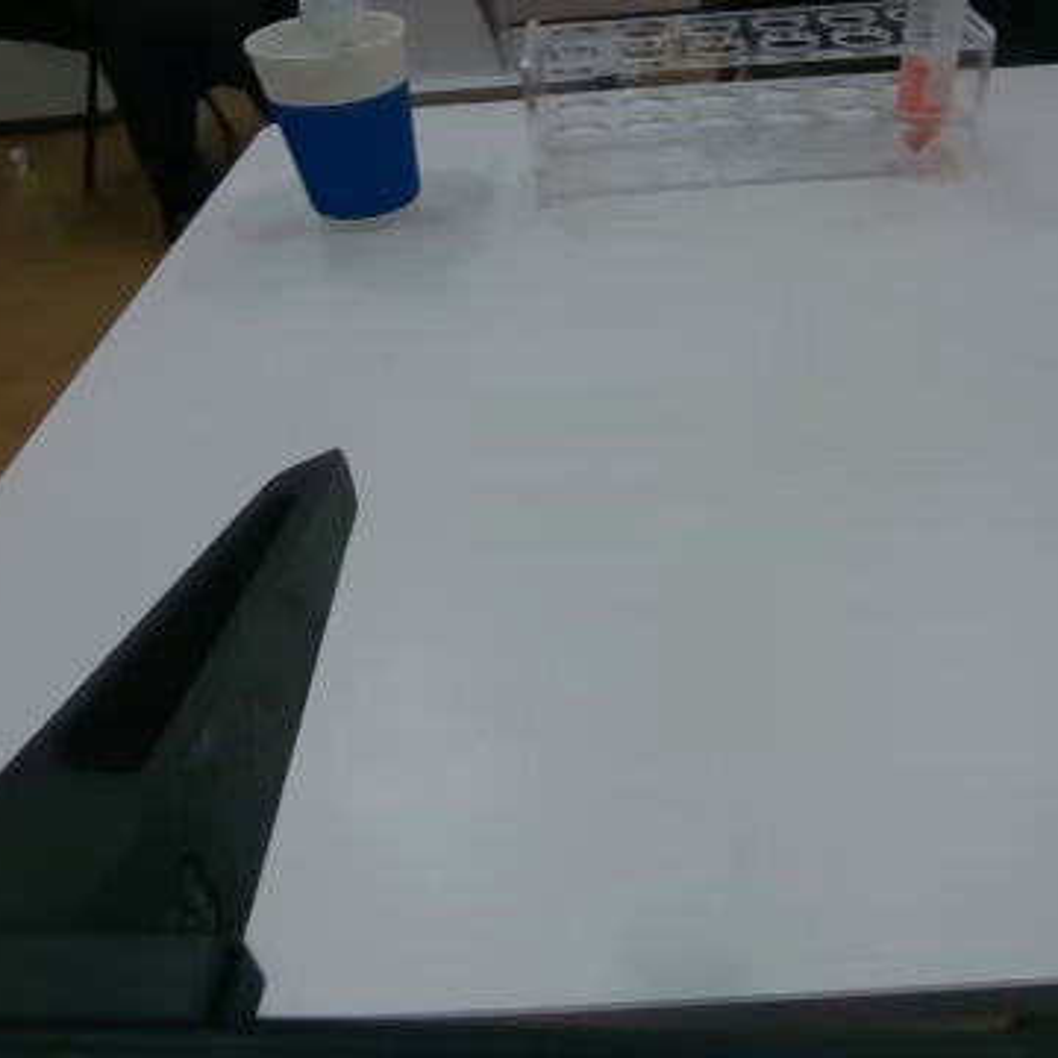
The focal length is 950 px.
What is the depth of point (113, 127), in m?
2.783
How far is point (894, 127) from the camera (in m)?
0.510
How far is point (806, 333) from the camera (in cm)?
40.6
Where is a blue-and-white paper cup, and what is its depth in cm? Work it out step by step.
Pixel: (336, 86)
Edges: (279, 124), (411, 111)
Size in pixels = sqrt((411 - 279)^2 + (124 - 111)^2) = 133 px
Real size: about 6.4 cm
Distance = focal length * real size / size in pixels = 950 * 6.4 / 133 = 45.7 cm
